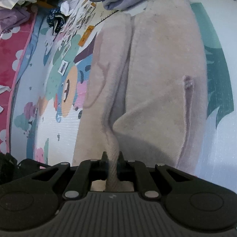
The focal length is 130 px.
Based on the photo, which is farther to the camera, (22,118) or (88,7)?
(22,118)

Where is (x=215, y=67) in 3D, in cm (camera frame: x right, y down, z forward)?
(12.7, -6.6, 13.6)

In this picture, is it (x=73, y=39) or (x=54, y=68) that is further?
(x=54, y=68)

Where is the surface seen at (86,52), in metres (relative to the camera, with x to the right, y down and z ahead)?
(-0.094, -0.201, 0.370)

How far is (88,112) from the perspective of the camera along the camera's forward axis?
0.24 meters

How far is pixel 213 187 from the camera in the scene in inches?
2.06

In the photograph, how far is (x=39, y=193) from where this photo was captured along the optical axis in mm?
48

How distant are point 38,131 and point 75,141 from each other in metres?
0.41

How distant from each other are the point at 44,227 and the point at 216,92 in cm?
19.2

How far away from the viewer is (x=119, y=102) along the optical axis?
0.19 meters

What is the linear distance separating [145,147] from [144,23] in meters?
0.20

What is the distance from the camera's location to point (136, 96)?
16.8 centimetres

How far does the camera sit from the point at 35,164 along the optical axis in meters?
0.24

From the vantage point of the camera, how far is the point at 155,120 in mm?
144

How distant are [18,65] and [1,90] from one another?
0.21 m

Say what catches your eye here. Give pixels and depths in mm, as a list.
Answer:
- garment (159,82): 150 mm

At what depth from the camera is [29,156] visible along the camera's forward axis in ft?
2.30
